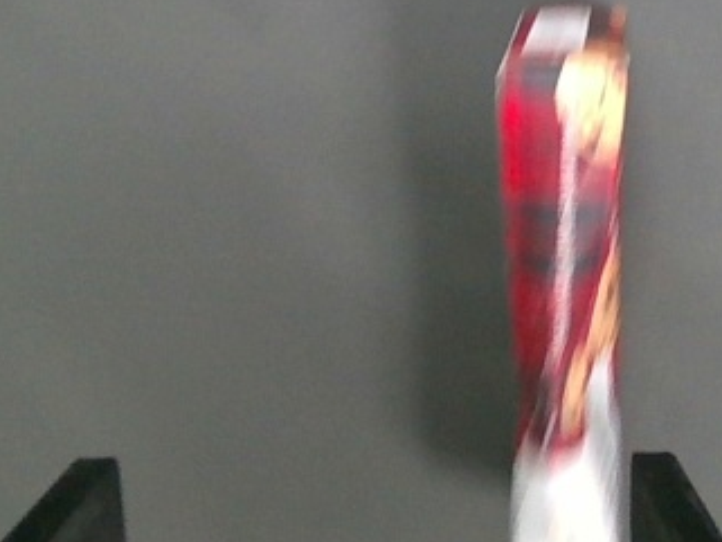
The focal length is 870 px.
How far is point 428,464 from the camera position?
17.45 inches

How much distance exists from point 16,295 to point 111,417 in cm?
7.7

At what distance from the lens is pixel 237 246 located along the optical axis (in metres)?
0.414

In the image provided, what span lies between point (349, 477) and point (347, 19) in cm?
22.9

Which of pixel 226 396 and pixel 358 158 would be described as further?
pixel 226 396

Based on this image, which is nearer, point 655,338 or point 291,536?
point 655,338

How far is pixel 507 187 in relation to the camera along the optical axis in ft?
1.014

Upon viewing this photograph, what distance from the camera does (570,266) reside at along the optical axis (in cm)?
30.9

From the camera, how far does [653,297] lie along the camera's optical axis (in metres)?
0.386

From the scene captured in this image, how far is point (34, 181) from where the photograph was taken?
1.369ft

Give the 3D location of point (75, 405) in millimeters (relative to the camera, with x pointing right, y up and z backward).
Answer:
(-144, -67, -466)

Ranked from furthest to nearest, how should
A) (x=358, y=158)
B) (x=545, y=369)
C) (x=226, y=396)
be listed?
(x=226, y=396) → (x=358, y=158) → (x=545, y=369)

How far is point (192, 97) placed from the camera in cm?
38.7

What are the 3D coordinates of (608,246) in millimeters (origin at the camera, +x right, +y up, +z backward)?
(96, 10, -331)

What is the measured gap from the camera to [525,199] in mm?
304

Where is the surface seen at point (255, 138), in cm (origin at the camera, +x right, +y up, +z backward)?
(-4.7, 6.0, -39.0)

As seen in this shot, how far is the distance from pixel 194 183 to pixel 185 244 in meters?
0.031

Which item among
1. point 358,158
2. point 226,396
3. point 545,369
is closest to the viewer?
point 545,369

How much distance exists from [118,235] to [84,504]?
0.293m

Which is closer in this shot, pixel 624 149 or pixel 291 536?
pixel 624 149

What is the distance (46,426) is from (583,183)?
1.039ft

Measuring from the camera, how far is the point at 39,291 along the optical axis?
0.442 m

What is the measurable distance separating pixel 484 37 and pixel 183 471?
0.270 m
